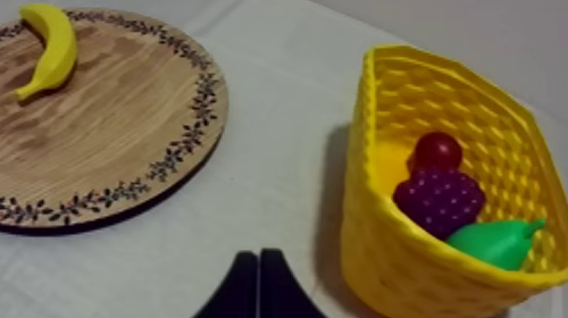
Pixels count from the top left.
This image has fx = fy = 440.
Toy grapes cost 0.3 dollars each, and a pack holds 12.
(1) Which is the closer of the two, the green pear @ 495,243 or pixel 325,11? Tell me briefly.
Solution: The green pear @ 495,243, it seems.
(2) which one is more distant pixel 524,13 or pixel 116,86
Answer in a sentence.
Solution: Pixel 524,13 is more distant.
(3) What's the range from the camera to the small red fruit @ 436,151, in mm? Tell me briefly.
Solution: Roughly 388 millimetres from the viewpoint.
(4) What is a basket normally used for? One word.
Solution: Storage
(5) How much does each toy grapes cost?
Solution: 0.3 dollars
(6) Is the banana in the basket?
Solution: No, it isn't.
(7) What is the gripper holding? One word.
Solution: Nothing
